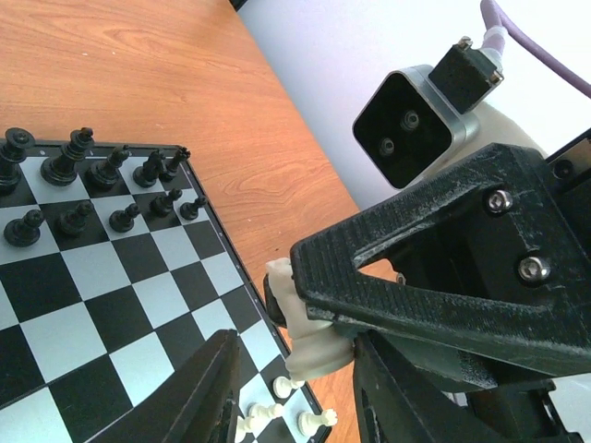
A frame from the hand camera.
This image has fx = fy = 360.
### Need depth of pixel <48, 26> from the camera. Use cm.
30.4

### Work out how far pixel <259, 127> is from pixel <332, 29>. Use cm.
30.6

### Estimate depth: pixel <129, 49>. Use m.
0.374

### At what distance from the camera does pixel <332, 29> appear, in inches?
26.5

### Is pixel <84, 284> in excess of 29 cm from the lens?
no

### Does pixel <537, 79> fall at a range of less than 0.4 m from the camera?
no

